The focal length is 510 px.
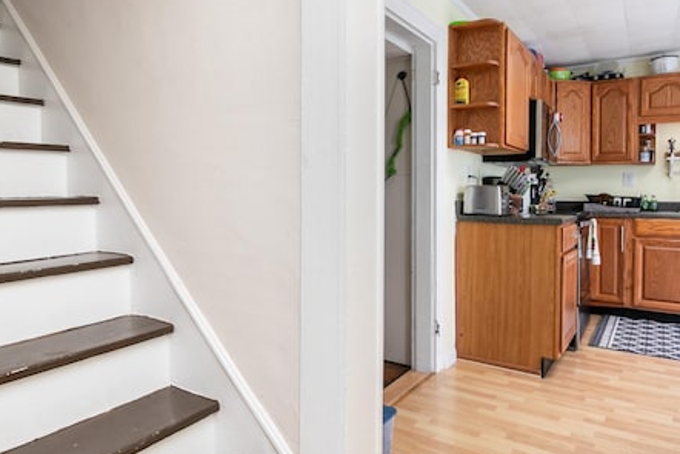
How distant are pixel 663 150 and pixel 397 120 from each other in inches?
113

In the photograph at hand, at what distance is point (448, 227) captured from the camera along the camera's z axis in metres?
3.26

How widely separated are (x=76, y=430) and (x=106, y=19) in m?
1.25

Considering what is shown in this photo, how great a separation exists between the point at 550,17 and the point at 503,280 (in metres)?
1.95

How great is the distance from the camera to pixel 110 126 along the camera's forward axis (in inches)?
65.9

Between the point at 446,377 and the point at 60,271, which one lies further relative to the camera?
the point at 446,377

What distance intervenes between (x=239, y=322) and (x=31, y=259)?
27.8 inches

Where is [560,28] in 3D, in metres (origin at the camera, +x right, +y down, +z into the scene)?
(1.68, -1.51, 3.90)

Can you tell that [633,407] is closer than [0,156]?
No

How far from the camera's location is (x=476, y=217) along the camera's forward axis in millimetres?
3269

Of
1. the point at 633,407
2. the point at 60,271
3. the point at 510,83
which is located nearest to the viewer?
the point at 60,271

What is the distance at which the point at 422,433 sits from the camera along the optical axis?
2.33 metres

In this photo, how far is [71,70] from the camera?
1798 mm

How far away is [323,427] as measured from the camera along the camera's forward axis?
118 cm

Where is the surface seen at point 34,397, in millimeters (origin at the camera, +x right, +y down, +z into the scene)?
(-714, 400, 1174)

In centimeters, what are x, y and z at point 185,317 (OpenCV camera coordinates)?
(-44, 26, 145)

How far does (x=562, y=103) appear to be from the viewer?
15.4 feet

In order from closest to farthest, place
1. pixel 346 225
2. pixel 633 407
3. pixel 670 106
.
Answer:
pixel 346 225
pixel 633 407
pixel 670 106

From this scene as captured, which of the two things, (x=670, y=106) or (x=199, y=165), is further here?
(x=670, y=106)

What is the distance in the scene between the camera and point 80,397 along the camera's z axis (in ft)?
4.16

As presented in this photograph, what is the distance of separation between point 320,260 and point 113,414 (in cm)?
70

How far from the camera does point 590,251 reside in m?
3.80

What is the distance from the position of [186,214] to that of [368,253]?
57 centimetres
